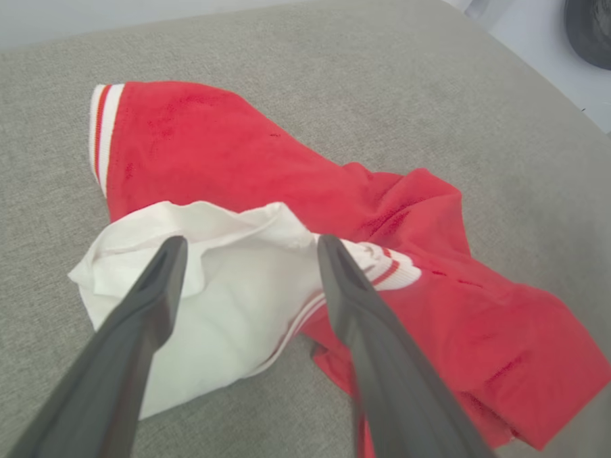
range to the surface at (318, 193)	17.2 centimetres.
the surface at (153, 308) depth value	7.2 centimetres.
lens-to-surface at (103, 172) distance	15.4 centimetres.
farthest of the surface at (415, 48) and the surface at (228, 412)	The surface at (415, 48).
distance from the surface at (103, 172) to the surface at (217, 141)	6.0 centimetres.
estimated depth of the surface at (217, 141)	16.9 centimetres.
